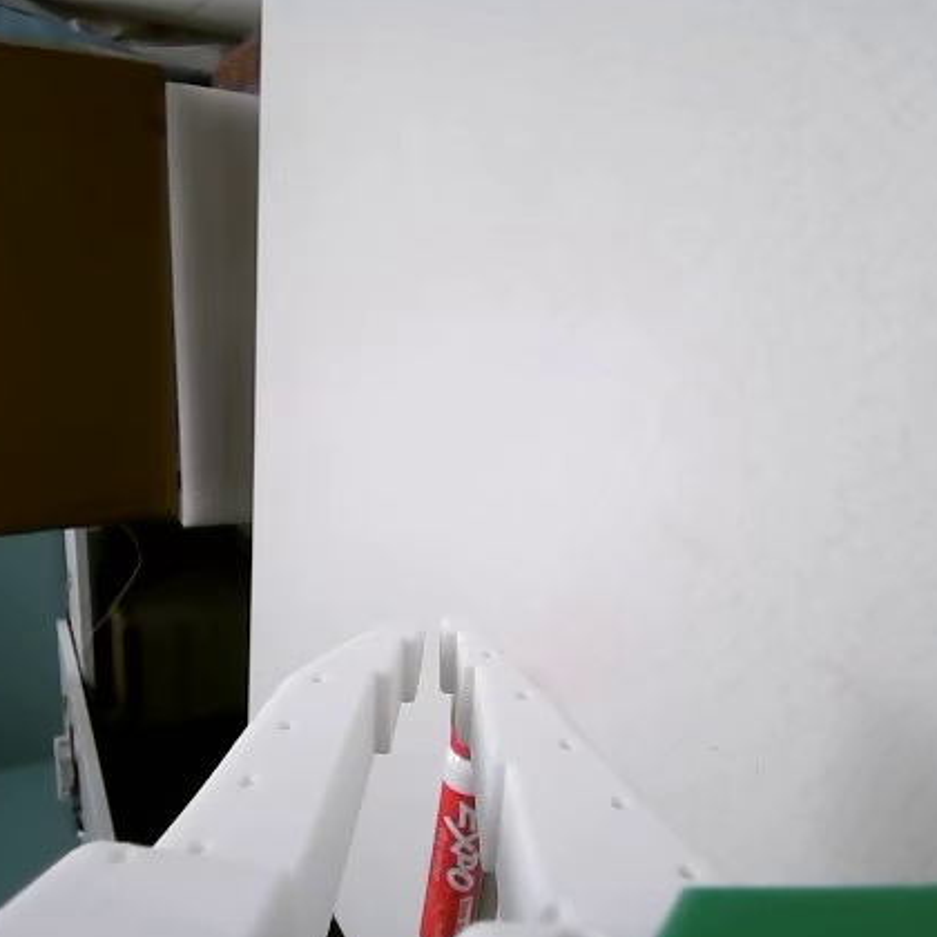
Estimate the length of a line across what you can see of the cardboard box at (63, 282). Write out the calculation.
Physical size ≈ 46.4 cm
Opposite edges: (51, 49), (76, 525)
Apparent size = √((76 - 51)² + (525 - 49)²) = 477 px
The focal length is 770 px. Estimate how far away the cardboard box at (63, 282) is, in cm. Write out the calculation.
Depth = focal length × physical size / apparent size = 770 × 46.4 / 477 = 74.9 cm
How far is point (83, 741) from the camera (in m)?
3.077
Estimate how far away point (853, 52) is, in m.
0.125
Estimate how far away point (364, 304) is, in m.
0.315
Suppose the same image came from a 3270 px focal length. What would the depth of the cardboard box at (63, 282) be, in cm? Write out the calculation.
Depth = focal length × physical size / apparent size = 3270 × 46.4 / 477 = 318.1 cm
